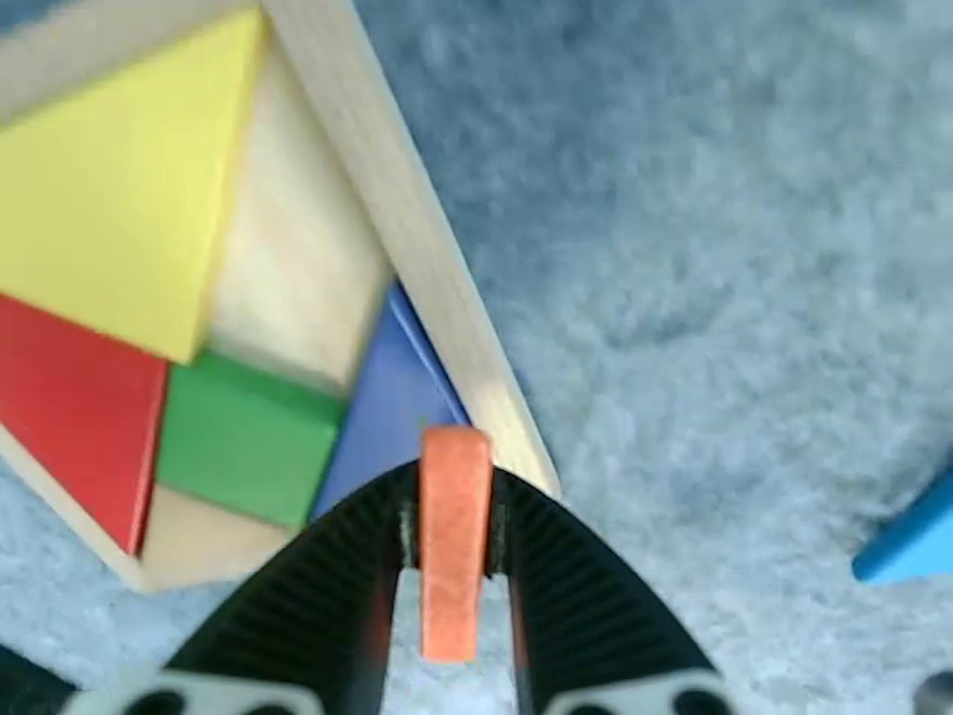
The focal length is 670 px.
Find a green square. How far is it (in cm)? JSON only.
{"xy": [246, 438], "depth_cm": 14.4}
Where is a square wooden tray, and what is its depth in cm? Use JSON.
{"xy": [404, 224], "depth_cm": 11.5}
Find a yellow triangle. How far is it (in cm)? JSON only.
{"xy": [136, 179], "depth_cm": 11.5}
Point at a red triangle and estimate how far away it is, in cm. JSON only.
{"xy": [75, 432], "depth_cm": 14.9}
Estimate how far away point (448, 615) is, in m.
0.12
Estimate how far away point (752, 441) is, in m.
0.14
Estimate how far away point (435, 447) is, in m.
0.10
